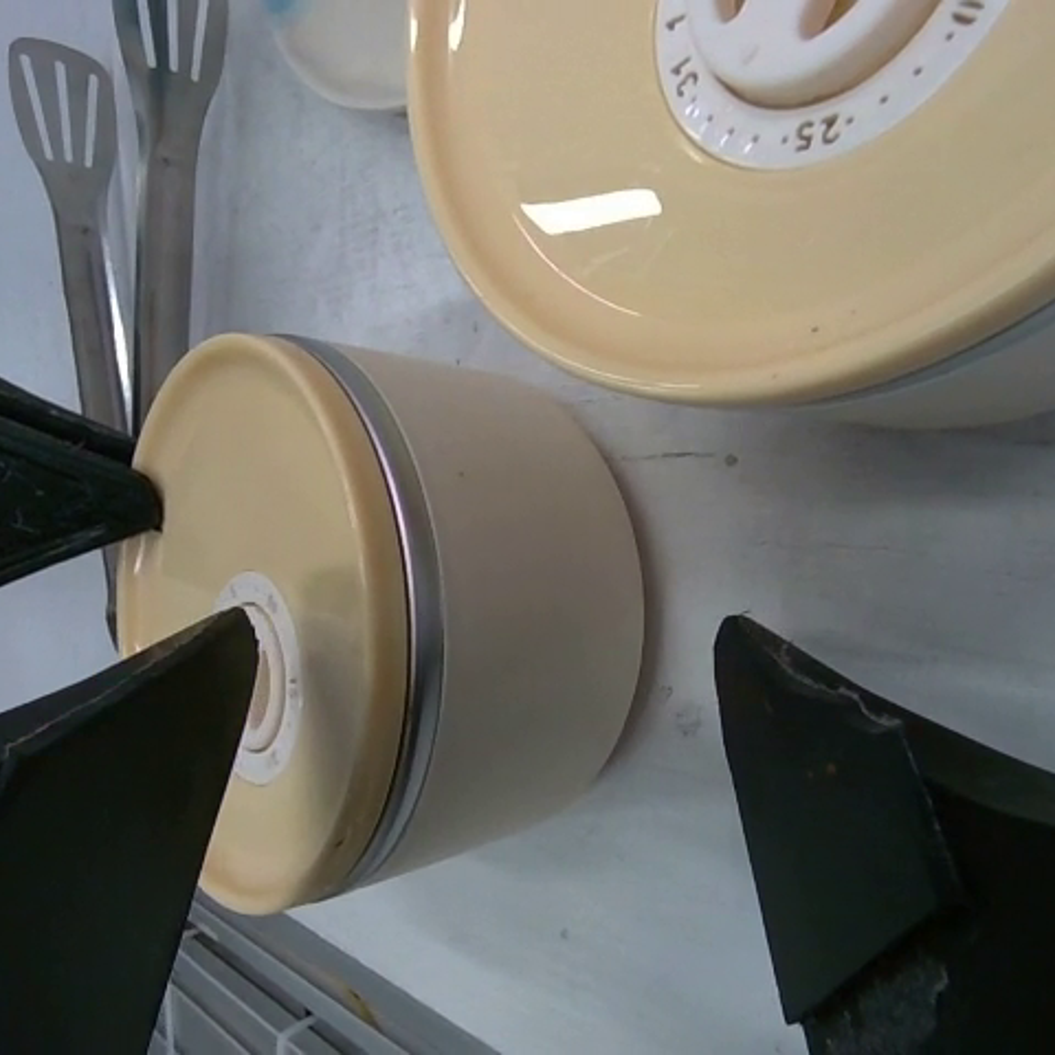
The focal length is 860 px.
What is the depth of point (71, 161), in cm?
37.7
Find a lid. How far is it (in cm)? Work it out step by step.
Location: (258, 456)
Edge pixels: (263, 339), (263, 911)
Size in pixels = 911 - 339 = 572 px
Real size ~ 10.7 cm
Distance = focal length * real size / size in pixels = 860 * 10.7 / 572 = 16.1 cm
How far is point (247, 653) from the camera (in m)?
0.146
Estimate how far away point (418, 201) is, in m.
0.242
